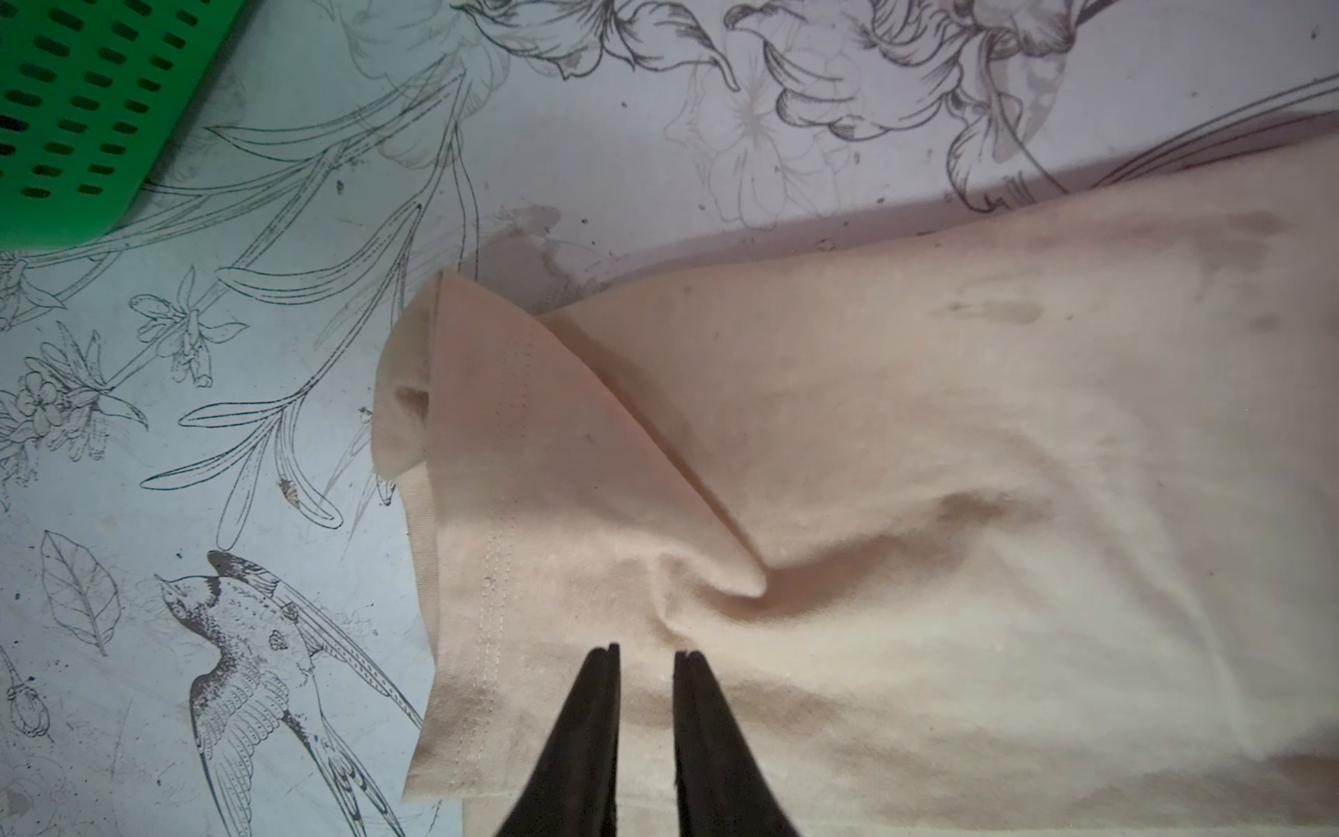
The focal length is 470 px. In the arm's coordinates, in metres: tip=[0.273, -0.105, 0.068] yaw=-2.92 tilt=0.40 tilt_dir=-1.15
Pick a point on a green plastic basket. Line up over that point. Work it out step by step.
Green plastic basket: at (104, 65)
Where the gripper would land: (662, 574)
Offset right in the picture: about -0.150 m
Offset up in the picture: about 0.135 m
Picture right, in the arm's axes = (cos(yaw), sin(yaw)) = (cos(-2.92), sin(-2.92)) = (-0.976, -0.220)
Picture up, in the arm's axes = (-sin(yaw), cos(yaw)) = (0.220, -0.976)
Move = offset right * picture right + offset up * picture up = -0.150 * (-0.976, -0.220) + 0.135 * (0.220, -0.976) = (0.176, -0.099) m
New position = tip + move = (0.273, -0.105) + (0.176, -0.099) = (0.449, -0.204) m
Distance to move = sqrt(0.176^2 + (-0.099)^2) = 0.202 m
Already lined up (within 0.02 m)? 0.202 >= 0.02, so no
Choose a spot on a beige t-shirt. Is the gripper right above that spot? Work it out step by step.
Beige t-shirt: at (950, 475)
Where the gripper would land: (662, 574)
Offset right in the picture: about 0.079 m
Offset up in the picture: about 0.030 m
Picture right, in the arm's axes = (cos(yaw), sin(yaw)) = (cos(-2.92), sin(-2.92)) = (-0.976, -0.220)
Picture up, in the arm's axes = (-sin(yaw), cos(yaw)) = (0.220, -0.976)
Move = offset right * picture right + offset up * picture up = 0.079 * (-0.976, -0.220) + 0.030 * (0.220, -0.976) = (-0.071, -0.047) m
New position = tip + move = (0.273, -0.105) + (-0.071, -0.047) = (0.202, -0.152) m
Distance to move = sqrt((-0.071)^2 + (-0.047)^2) = 0.085 m
Lined up (within 0.02 m)? 0.085 >= 0.02, so no
